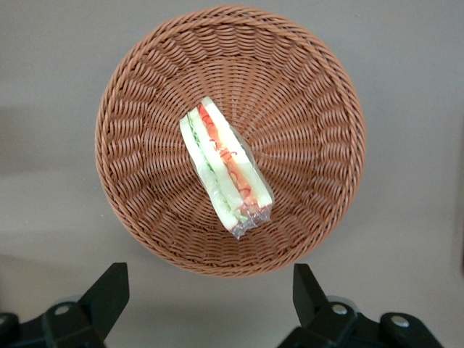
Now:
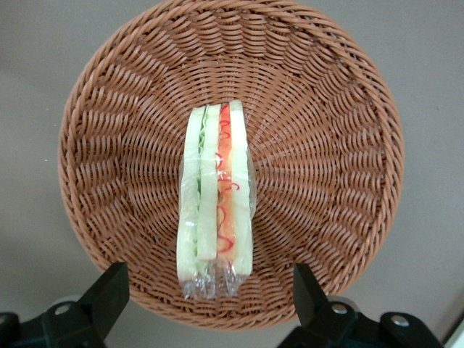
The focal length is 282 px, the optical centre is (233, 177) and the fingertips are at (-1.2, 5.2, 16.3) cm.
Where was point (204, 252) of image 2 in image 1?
[233, 203]
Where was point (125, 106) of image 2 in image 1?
[134, 146]
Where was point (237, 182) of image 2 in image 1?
[233, 150]
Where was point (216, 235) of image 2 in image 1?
[237, 190]
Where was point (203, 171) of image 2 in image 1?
[207, 156]
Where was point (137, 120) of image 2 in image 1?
[147, 151]
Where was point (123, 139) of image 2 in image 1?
[145, 170]
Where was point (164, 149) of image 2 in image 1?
[176, 161]
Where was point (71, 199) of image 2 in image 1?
[133, 227]
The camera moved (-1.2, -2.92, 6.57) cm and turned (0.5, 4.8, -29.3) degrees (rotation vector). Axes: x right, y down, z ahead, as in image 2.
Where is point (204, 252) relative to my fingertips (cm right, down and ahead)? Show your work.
In image 1: (233, 203)
Lens distortion: small
Corrected for the turn = (233, 203) rotated by (-0.5, -4.8, 29.3) degrees = (197, 196)
Parallax in y = 196 - 252 = -56 px
Pixels from centre = 196 - 177 = 19 px
Depth = (focal length × move down - pixels from centre × move ahead) / parallax = (282 × (-2.92) - 19 × 6.57) / (-56) = (-823.44 - 124.83) / (-56) = -948.27 / (-56) = 16.9 cm
Right of the camera = (x - centre x) × depth / focal length = (204 - 233) × 16.9 / 282 = -1.7 cm
Down from the camera = (y - centre y) × depth / focal length = (252 - 177) × 16.9 / 282 = 4.5 cm
From the fingertips = (right, down, depth) - fingertips = (-1.7, 4.5, 16.9) - (-1.2, 5.2, 16.3) = (-0.5, -0.7, 0.6) cm
If I closed now, would that point be between the fingertips? maybe
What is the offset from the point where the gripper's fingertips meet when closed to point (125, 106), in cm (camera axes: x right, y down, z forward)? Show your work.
In image 1: (134, 146)
Lens distortion: small
Corrected for the turn = (134, 146) rotated by (-0.5, -4.8, 29.3) degrees = (136, 96)
Parallax in x = 136 - 125 = 11 px
Pixels from centre = 136 - 233 = -97 px
Depth = (focal length × move right - pixels from centre × move ahead) / parallax = (282 × (-1.2) - (-97) × 6.57) / 11 = (-338.4 - (-637.29)) / 11 = 298.89 / 11 = 27.2 cm
Right of the camera = (x - centre x) × depth / focal length = (125 - 233) × 27.2 / 282 = -10.4 cm
Down from the camera = (y - centre y) × depth / focal length = (106 - 177) × 27.2 / 282 = -6.8 cm
From the fingertips = (right, down, depth) - fingertips = (-10.4, -6.8, 27.2) - (-1.2, 5.2, 16.3) = (-9.2, -12.0, 10.9) cm
If I closed now, would that point be between the fingertips? no
